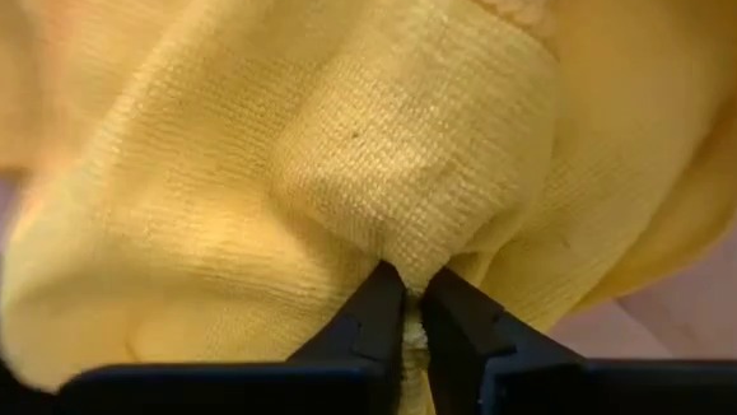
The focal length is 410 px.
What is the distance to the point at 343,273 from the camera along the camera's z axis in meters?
0.10

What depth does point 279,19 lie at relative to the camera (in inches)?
3.63

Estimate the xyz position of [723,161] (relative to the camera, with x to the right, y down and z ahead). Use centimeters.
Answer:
(9.8, -1.3, 11.1)

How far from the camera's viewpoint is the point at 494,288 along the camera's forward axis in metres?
0.11

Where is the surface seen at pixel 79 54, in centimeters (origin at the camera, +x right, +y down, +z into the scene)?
(-7.6, -4.0, 10.8)

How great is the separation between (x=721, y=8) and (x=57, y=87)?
0.17 metres

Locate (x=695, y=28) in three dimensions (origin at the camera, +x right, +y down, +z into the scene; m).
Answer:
(0.082, -0.045, 0.102)

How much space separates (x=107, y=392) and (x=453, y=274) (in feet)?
0.24

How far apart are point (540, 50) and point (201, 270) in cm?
9.1

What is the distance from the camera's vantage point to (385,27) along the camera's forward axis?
88 mm

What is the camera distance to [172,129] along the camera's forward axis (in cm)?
9.7

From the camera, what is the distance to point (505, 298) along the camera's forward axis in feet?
0.37

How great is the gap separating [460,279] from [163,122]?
76 mm

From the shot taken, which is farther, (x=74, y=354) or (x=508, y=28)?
(x=74, y=354)

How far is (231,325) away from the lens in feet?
0.35

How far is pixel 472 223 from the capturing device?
9.0 centimetres

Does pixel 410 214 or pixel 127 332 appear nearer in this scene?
pixel 410 214

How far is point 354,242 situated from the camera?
3.80 inches

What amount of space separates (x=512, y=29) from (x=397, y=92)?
2.6 centimetres

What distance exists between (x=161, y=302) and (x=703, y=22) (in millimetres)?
155
